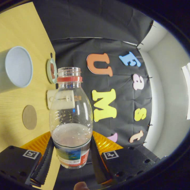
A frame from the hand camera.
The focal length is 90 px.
Going straight from the spot at (39,110) to the round brown coaster at pixel (29,117) covers 3.7 inches.
Measured from the camera, the spot at (55,100) is 3.6 inches away.
From the look of it, the spot at (111,100) is 37.1 inches from the camera.
The Euclidean distance from the spot at (94,150) to the spot at (106,141) measures 0.9 inches.
Of the spot at (106,141) and the round brown coaster at pixel (29,117), the more distant from the viewpoint is the round brown coaster at pixel (29,117).
Measured point to point, the spot at (111,100) and the spot at (42,66) are 29.9 inches apart.
Of the spot at (140,76) and the spot at (39,110), the one in front from the camera's view is the spot at (39,110).
Checking the spot at (42,66) against the spot at (94,150), the one with less depth is the spot at (94,150).
